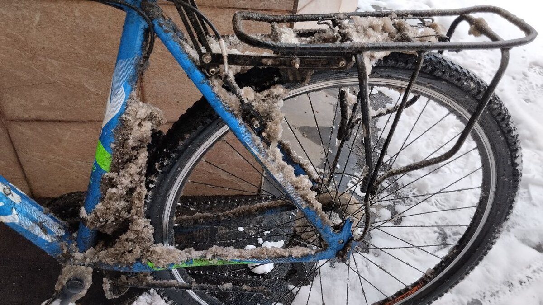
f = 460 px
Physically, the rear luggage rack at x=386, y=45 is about forty-six centimetres in length.
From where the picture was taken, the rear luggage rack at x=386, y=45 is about sixty-seven centimetres away.
